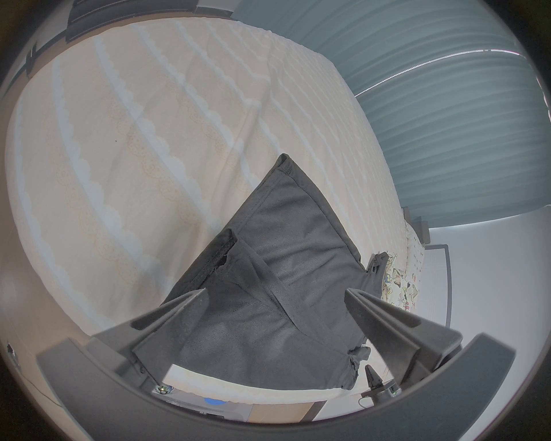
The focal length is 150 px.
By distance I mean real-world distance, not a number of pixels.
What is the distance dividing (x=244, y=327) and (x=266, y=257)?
0.266 ft

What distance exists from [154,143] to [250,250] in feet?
0.501

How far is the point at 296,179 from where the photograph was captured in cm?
21.9

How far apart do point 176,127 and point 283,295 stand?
23.3 cm

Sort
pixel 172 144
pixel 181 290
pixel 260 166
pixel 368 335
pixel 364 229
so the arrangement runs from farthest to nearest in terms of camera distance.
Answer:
pixel 364 229 → pixel 260 166 → pixel 172 144 → pixel 181 290 → pixel 368 335

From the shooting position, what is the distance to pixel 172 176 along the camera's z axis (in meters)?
0.125

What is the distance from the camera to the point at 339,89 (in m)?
0.544

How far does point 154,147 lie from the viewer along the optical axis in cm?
11.4

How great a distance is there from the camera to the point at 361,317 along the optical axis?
0.069 meters

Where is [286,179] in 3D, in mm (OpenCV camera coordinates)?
(17, -59, 208)

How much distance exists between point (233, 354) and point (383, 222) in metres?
0.692

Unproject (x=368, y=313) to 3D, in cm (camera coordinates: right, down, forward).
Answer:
(5.0, 4.9, 6.2)

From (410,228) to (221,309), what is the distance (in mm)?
1700

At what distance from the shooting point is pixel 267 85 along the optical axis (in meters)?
0.223

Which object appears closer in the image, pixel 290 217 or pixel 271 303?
pixel 271 303

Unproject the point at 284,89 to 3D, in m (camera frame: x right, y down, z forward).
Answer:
(0.021, -0.282, 0.257)

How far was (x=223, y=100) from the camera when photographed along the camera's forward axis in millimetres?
169

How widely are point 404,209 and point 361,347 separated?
177.8 cm

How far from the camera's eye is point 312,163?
0.269m

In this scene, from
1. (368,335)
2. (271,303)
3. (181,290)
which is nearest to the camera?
(368,335)

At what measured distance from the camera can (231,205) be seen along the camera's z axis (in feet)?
0.525

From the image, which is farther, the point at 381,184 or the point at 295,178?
the point at 381,184
